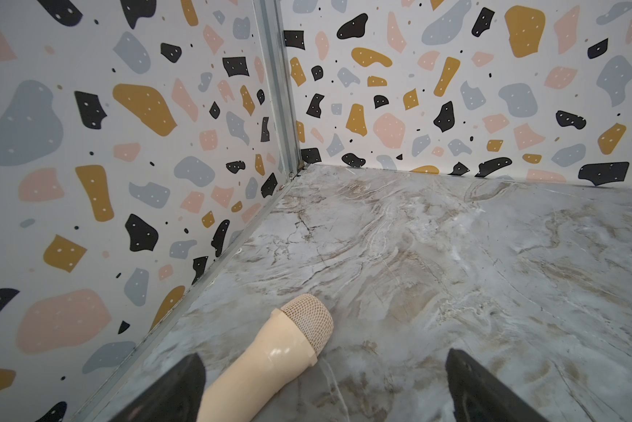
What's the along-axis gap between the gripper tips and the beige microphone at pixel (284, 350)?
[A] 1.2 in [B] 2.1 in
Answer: B
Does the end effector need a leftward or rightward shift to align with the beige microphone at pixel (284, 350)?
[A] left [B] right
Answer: A
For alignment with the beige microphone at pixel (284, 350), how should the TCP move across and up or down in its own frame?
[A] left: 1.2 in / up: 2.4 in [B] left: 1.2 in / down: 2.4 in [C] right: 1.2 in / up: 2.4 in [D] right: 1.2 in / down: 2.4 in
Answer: B
